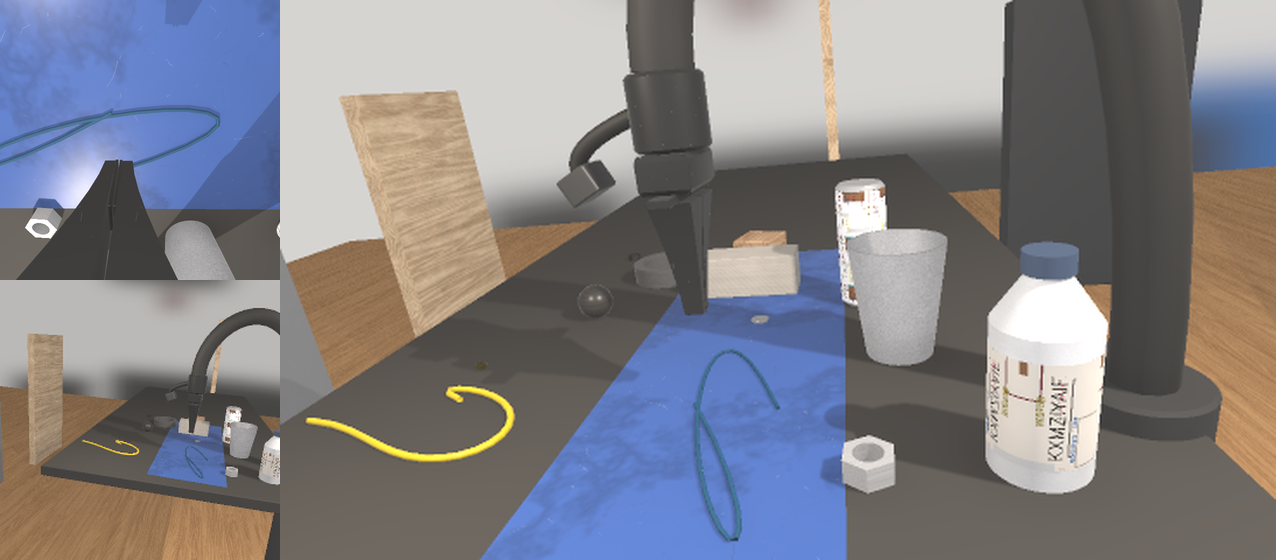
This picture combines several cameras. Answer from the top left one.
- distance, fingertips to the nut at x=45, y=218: 16 centimeters
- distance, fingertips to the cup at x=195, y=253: 15 centimeters
